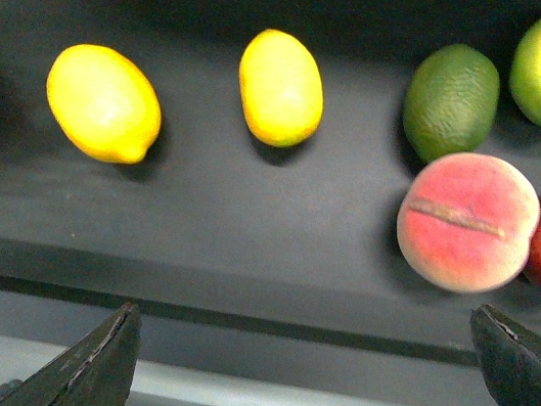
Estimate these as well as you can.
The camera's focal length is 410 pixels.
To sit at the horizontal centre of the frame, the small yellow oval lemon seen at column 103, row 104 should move right.
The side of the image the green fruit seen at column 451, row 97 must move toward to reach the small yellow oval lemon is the left.
